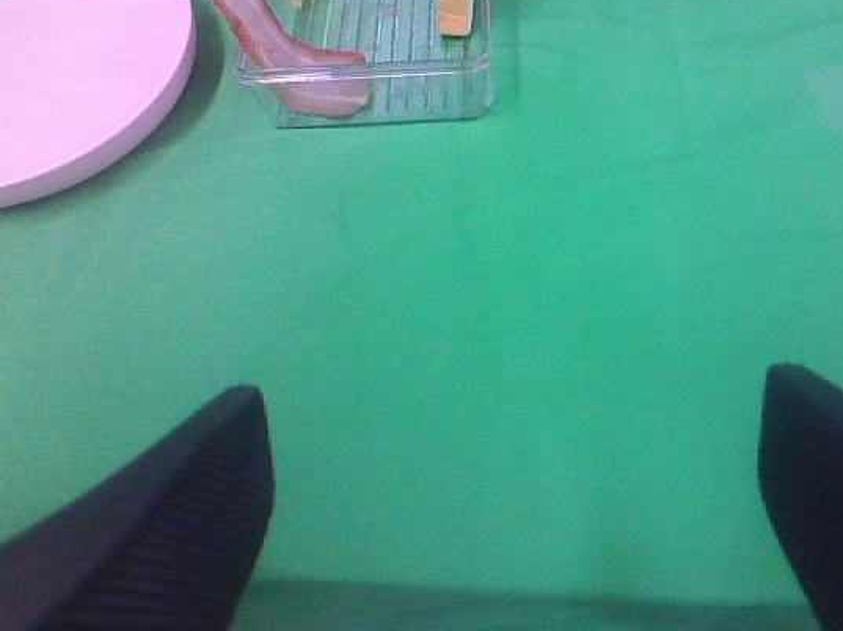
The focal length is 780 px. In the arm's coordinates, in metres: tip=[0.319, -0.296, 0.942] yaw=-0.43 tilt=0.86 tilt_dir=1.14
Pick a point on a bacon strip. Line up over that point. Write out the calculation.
Bacon strip: pixel (273, 49)
Where the gripper would land: (486, 567)
Offset right in the picture ≈ -0.111 m
Offset up in the picture ≈ 0.247 m
Picture right, in the arm's axes = (cos(yaw), sin(yaw)) = (cos(-0.43), sin(-0.43)) = (0.909, -0.417)
Picture up, in the arm's axes = (-sin(yaw), cos(yaw)) = (0.417, 0.909)
Move = offset right · picture right + offset up · picture up = -0.111 · (0.909, -0.417) + 0.247 · (0.417, 0.909) = (0.002, 0.271) m
Goal = tip + move = (0.319, -0.296) + (0.002, 0.271) = (0.321, -0.025) m
Length of the move = √(0.002² + 0.271²) = 0.271 m
Lined up already (within 0.02 m)? 0.271 ≥ 0.02, so no
